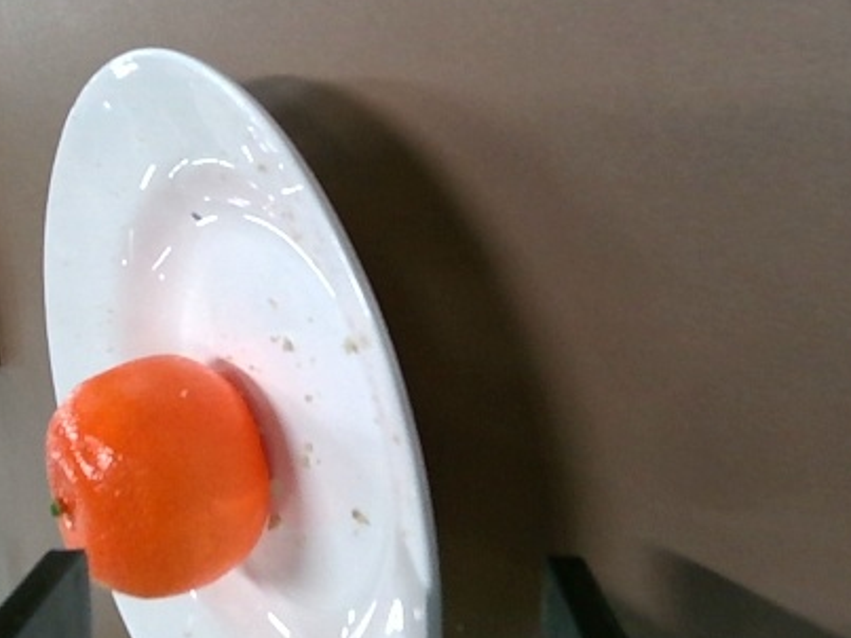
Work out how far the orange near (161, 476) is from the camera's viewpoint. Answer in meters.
Approximately 0.226 meters
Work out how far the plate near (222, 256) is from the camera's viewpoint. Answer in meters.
Approximately 0.253 meters
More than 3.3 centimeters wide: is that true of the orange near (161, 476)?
Yes
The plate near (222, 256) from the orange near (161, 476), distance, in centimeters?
Approximately 6.8 centimeters
